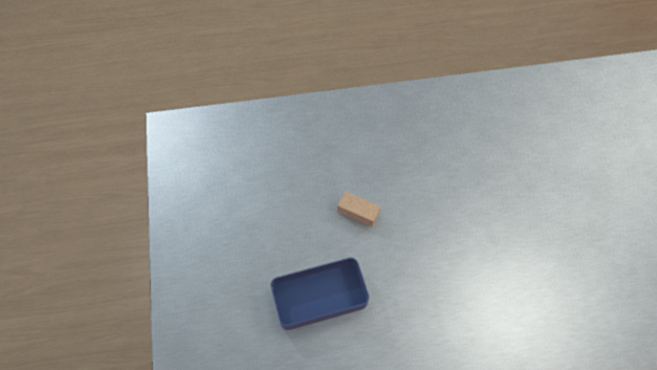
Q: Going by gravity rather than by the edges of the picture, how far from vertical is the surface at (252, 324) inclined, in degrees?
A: 90 deg
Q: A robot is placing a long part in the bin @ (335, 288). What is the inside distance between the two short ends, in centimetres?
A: 16 cm
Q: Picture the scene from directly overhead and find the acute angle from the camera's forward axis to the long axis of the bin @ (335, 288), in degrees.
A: 72 deg
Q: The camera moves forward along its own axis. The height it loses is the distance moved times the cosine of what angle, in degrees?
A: 27 deg
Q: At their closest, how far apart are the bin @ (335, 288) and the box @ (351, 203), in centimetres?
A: 8 cm
